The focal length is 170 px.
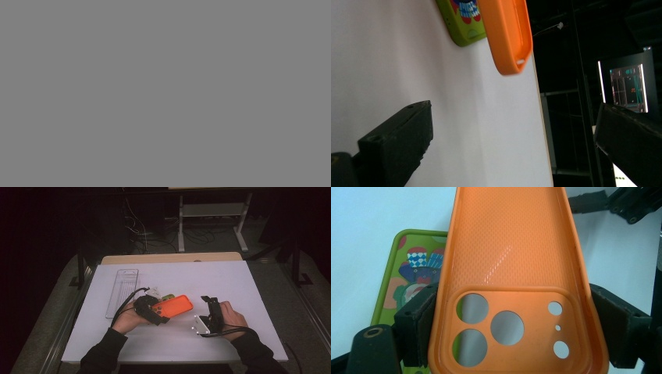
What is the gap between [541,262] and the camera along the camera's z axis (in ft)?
0.30

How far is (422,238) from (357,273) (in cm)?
7.3

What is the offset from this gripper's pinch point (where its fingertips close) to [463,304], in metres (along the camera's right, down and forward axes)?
(-0.043, 0.016, 0.056)

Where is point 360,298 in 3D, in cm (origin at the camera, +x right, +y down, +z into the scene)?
(-13.1, 1.7, 16.1)

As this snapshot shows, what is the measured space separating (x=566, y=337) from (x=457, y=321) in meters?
0.05

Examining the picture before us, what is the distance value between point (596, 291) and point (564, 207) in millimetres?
57

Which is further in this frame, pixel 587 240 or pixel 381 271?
pixel 587 240

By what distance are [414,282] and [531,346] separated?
0.13 meters

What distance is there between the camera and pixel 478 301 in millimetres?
173

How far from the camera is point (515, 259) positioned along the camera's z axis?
0.09 meters

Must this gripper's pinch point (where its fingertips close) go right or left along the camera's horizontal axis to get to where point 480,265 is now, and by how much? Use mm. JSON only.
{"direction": "left", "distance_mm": 18}

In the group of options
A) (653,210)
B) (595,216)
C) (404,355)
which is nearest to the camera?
(404,355)

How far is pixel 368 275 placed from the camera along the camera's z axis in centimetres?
17.0

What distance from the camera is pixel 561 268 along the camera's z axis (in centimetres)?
8.9

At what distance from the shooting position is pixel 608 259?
209 millimetres

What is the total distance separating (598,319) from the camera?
0.07m

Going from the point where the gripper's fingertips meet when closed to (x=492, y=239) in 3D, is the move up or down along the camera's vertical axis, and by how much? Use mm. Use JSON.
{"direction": "up", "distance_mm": 31}

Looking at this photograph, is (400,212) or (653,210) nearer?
(653,210)

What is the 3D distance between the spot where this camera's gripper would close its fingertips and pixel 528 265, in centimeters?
2.9

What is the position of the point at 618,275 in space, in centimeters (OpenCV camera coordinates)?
(14.7, -0.6, 20.2)

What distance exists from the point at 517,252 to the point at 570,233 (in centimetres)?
3.2

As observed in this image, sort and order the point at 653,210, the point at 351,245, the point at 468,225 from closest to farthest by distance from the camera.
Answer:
the point at 468,225, the point at 653,210, the point at 351,245

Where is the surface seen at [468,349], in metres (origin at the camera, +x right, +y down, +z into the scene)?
(-0.026, 0.063, 0.155)

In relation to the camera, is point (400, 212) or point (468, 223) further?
point (400, 212)

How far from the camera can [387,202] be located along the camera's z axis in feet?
0.67

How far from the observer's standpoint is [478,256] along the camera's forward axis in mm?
92

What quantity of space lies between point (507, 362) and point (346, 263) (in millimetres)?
195
